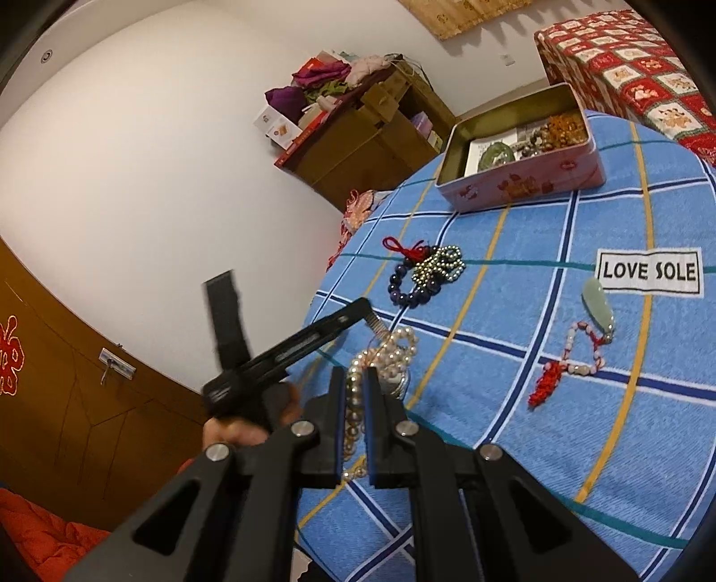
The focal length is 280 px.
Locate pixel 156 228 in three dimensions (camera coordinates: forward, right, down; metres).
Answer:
(0.952, -0.845, -0.337)

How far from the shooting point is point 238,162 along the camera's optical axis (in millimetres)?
1202

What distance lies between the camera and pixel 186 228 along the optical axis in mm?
1038

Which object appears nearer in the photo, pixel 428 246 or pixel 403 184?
pixel 428 246

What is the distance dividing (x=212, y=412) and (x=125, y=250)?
113.1 centimetres

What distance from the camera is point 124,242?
2.809 ft

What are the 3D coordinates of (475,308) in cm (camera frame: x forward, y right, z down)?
(22.0, 10.9, 0.2)

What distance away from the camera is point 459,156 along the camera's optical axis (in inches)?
12.78

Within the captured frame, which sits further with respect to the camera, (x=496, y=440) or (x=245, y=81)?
(x=245, y=81)

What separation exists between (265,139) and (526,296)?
62.33 inches

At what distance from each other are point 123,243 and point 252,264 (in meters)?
0.634

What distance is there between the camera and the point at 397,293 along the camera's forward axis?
0.303 meters

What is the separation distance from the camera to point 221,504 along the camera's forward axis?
4.7 centimetres

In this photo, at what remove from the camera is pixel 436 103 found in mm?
1477

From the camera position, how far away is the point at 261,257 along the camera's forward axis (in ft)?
4.125

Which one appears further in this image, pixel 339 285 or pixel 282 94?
pixel 282 94

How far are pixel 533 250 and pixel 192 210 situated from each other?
1289mm

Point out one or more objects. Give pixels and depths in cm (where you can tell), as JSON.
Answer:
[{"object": "pink tin box", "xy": [519, 179], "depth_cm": 21.0}, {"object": "pearl necklace", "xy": [385, 354]}, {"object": "jade pendant bracelet", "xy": [582, 344]}]
